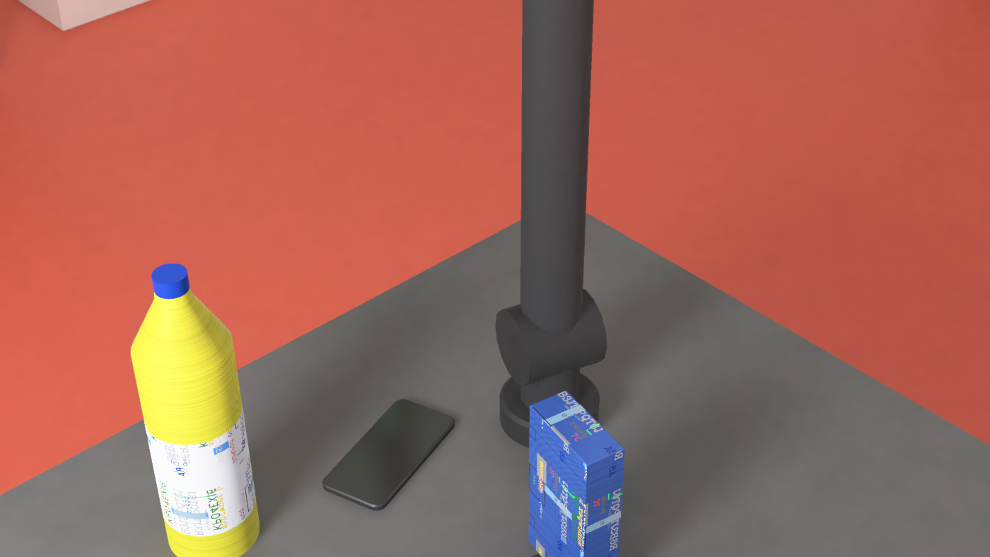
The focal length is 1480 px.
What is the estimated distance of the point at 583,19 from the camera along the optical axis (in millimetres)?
1258

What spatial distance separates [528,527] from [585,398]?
165mm

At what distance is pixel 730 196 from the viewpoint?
9.834 ft

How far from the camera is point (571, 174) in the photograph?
1.347 m

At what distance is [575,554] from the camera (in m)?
1.334

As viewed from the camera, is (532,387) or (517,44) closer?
(532,387)

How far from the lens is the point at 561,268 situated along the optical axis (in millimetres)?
1408

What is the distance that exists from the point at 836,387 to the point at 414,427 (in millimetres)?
458

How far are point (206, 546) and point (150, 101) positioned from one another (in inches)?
82.93

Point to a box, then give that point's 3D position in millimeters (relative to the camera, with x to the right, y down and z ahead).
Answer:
[573,481], at (68, 177, 1289)

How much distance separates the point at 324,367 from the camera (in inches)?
64.32

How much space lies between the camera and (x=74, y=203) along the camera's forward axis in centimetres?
299.8

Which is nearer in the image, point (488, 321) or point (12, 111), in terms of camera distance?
point (488, 321)

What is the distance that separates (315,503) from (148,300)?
136.4 cm

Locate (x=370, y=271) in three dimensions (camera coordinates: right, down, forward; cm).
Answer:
(-23.5, -1.4, 280.4)

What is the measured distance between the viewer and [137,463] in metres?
1.515

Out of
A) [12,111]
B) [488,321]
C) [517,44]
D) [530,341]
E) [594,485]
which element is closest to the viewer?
[594,485]

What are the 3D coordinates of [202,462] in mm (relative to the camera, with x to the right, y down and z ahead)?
(-261, 165, 1325)
